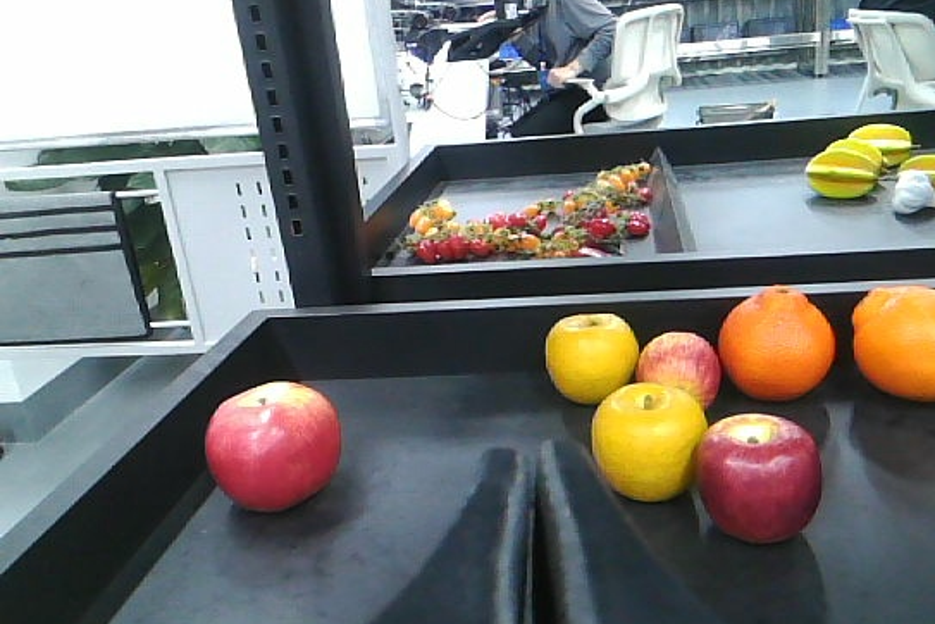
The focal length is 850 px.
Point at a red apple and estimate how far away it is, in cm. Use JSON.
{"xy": [679, 359], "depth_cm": 70.0}
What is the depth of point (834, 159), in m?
1.278
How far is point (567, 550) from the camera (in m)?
0.087
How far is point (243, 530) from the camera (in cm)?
62.2
